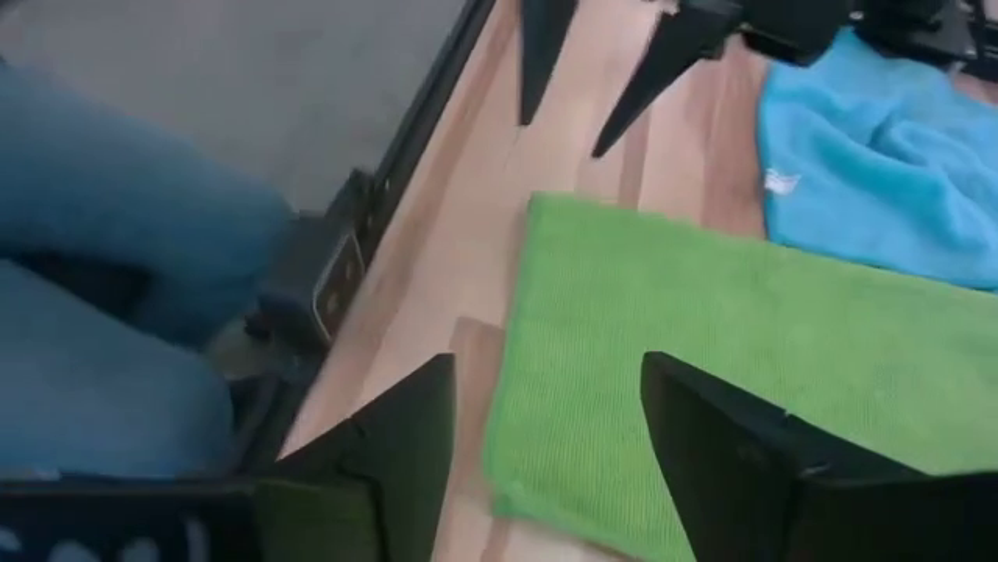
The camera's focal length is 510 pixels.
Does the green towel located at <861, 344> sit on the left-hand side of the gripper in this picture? No.
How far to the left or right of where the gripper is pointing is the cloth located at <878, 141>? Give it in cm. right by 27.9
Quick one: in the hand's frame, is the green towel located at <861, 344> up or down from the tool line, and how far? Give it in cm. down by 8.3
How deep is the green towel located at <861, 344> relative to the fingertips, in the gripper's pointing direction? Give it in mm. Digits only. 171
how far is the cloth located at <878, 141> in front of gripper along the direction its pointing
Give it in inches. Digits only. 12.0
